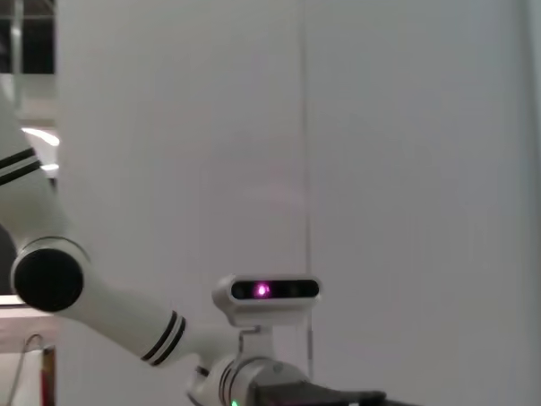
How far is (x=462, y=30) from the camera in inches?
31.32

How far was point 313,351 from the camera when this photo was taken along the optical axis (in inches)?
29.94

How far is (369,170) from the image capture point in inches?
30.55

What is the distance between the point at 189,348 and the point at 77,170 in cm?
34.0

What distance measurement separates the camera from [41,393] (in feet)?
6.529

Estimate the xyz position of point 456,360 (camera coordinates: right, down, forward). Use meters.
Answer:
(0.263, 0.223, 0.771)

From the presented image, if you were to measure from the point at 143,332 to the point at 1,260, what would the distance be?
11.380 feet

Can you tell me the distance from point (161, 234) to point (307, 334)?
248mm

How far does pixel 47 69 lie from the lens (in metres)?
4.004

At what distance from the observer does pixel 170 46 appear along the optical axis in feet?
2.548

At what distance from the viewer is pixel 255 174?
2.519 feet

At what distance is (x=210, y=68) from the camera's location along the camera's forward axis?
77.6 centimetres

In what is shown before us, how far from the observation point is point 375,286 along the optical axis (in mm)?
769

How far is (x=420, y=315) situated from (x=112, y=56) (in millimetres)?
568

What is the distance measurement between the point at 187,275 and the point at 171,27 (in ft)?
1.159

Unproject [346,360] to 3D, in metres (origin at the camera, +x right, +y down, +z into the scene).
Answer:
(0.106, 0.221, 0.762)

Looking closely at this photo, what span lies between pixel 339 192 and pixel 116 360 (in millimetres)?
387

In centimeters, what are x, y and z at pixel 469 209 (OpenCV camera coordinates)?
(28.6, 0.9, 78.0)
